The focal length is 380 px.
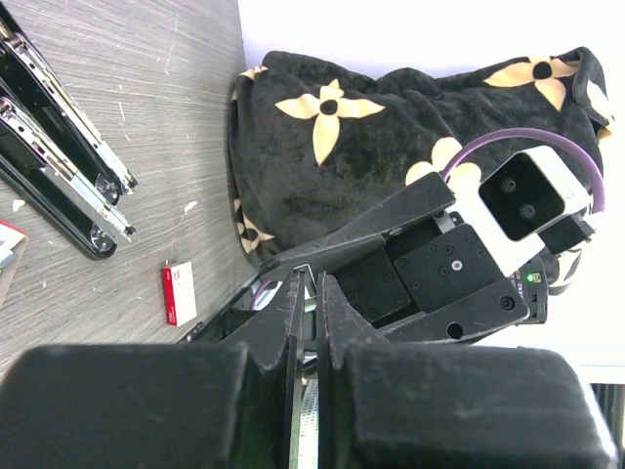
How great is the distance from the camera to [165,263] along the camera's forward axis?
0.446m

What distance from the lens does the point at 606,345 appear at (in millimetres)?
771

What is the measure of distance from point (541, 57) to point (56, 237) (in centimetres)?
69.1

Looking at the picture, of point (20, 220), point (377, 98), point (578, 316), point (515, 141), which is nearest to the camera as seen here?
point (20, 220)

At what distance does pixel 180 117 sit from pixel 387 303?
395mm

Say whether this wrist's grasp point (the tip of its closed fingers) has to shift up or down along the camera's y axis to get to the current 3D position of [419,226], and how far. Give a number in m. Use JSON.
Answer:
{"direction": "up", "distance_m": 0.023}

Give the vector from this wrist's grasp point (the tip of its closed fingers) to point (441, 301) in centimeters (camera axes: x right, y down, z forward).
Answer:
(7.5, 2.0, 6.5)

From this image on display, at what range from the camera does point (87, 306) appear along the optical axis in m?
0.331

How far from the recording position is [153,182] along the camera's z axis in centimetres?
43.2

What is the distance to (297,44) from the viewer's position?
0.728 metres

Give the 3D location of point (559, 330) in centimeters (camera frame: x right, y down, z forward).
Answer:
(51.1, 19.7, 78.5)

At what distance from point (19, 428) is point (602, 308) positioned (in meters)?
0.951

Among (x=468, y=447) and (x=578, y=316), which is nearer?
(x=468, y=447)

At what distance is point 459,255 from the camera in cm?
21.7

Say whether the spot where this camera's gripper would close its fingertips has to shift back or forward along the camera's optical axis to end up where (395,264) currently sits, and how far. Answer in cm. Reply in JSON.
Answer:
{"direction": "forward", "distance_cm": 7.7}

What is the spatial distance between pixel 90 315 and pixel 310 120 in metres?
0.402

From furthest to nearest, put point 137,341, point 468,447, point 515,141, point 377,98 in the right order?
point 377,98
point 515,141
point 137,341
point 468,447

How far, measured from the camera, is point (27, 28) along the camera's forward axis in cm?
29.1

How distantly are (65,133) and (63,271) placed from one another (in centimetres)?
11.0

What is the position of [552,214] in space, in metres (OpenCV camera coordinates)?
(0.128, -0.012, 0.203)

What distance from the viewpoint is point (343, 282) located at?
0.230m

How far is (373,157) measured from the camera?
55.9cm

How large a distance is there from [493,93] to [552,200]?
0.459 m

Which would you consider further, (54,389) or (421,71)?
(421,71)

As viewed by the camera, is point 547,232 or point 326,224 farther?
point 326,224

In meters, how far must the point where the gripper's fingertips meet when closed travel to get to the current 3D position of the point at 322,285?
0.025

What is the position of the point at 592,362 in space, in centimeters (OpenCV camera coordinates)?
(58.1, 26.2, 78.6)
